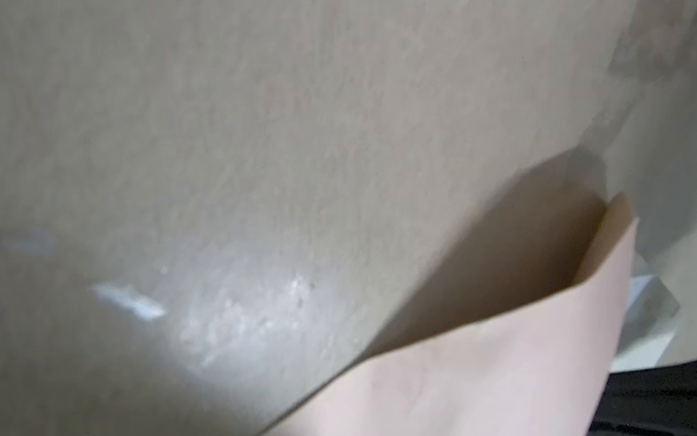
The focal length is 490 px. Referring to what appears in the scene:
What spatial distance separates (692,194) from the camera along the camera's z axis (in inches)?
7.62

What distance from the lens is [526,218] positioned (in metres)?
0.119

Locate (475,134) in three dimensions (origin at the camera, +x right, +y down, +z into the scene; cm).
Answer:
(2.4, -1.5, 9.7)

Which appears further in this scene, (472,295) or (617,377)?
(617,377)

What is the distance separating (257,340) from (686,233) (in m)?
0.195

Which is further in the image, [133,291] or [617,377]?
[617,377]

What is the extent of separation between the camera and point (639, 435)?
142 millimetres

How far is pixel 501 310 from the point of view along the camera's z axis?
0.412ft

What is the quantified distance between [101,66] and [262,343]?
4.5 cm

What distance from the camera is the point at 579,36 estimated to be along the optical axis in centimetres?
11.1

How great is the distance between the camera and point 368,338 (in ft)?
0.310

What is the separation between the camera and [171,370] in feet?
0.223

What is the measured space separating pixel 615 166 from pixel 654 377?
0.185 feet

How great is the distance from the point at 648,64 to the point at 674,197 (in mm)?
65

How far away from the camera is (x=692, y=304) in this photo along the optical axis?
0.243m

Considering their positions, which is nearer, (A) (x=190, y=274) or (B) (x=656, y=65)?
(A) (x=190, y=274)

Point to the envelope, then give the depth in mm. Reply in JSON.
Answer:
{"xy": [469, 411], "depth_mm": 113}

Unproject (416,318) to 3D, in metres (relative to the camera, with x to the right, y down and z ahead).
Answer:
(0.014, 0.020, 0.103)
